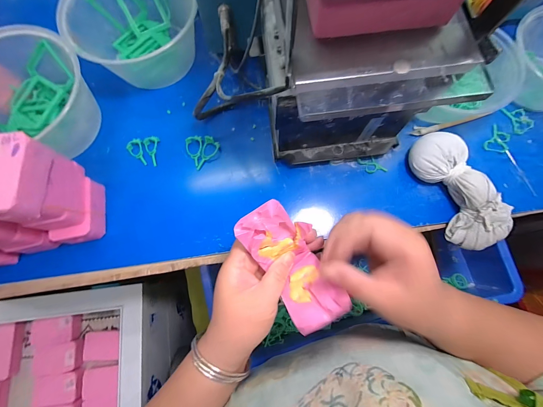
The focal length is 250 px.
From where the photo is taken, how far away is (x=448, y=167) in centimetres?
28.7

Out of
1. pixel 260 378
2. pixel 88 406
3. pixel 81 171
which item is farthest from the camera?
pixel 88 406

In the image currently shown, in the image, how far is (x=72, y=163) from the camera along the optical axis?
277 millimetres

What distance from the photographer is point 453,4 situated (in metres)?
0.172

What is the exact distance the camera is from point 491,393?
177 mm

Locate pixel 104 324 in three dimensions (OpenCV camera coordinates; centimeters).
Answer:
(-31.2, 22.6, 46.0)

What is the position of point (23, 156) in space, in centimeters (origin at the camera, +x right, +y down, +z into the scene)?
(-21.5, -4.1, 21.2)

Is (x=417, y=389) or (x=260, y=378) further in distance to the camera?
(x=260, y=378)

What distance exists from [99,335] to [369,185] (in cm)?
53.3

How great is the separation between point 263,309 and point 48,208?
0.226 m

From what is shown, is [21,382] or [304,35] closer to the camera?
[304,35]

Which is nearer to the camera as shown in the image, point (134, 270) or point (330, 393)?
point (330, 393)

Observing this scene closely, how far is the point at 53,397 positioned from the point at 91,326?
0.351ft

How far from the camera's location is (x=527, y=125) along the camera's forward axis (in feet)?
1.071

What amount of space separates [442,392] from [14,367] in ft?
2.130

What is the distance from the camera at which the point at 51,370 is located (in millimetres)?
408

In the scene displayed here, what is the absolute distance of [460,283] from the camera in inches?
16.01

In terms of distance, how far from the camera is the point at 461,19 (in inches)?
7.35

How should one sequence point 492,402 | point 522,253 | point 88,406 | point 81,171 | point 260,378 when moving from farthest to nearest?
point 522,253 → point 88,406 → point 81,171 → point 260,378 → point 492,402

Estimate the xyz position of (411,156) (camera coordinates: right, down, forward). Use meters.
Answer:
(0.171, -0.058, 0.305)

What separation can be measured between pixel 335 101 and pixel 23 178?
10.40 inches

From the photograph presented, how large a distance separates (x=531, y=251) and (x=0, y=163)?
129.9cm

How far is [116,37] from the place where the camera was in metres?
0.362
